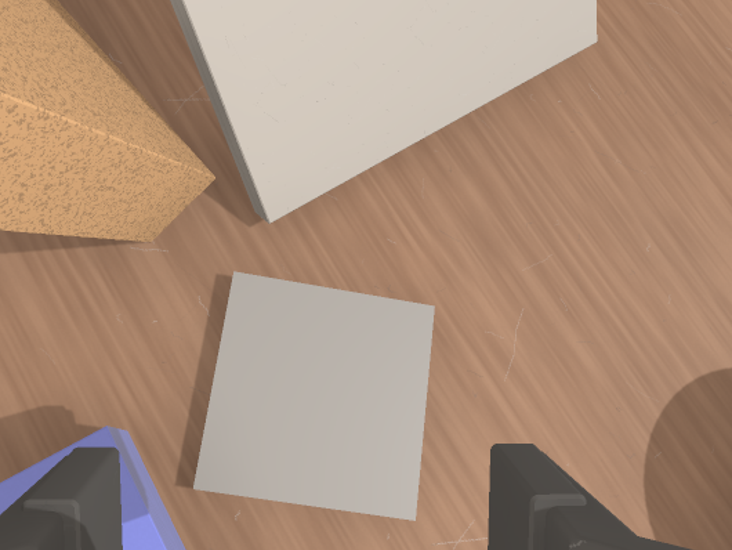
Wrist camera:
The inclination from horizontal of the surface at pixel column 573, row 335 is 0 deg.
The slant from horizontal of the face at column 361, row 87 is 47 deg.
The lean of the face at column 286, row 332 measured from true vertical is 90 deg.
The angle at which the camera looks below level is 70 deg.
